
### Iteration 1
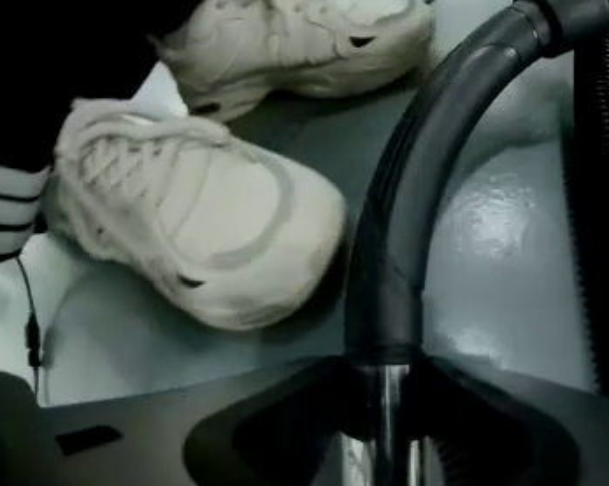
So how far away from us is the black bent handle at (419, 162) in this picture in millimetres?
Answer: 84
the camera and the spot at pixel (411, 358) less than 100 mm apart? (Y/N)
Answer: Y.
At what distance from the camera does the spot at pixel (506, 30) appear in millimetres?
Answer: 73

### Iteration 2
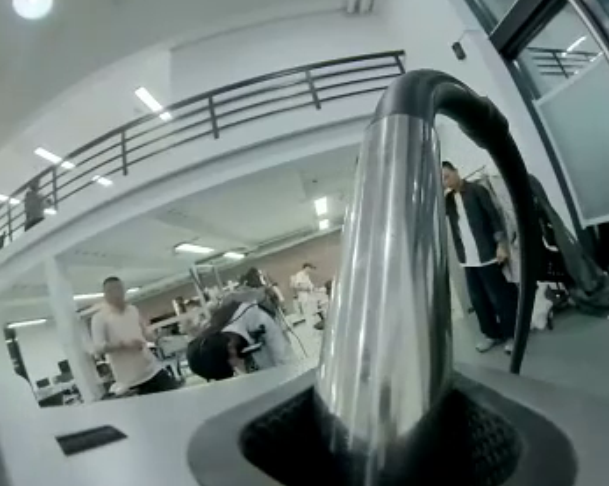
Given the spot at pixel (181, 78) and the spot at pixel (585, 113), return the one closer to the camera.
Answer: spot at pixel (585, 113)
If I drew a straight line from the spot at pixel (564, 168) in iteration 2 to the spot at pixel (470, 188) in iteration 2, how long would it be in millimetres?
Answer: 1068
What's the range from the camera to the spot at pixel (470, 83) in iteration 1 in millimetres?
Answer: 79
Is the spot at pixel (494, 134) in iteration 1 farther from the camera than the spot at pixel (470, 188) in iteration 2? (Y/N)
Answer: N.
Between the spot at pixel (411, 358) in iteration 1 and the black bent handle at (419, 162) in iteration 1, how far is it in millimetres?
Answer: 70
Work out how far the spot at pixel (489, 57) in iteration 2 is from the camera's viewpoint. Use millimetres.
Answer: 1716
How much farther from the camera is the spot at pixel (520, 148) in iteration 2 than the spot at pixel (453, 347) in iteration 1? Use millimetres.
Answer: 1542
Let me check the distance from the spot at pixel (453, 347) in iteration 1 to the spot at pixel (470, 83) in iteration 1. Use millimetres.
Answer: 119
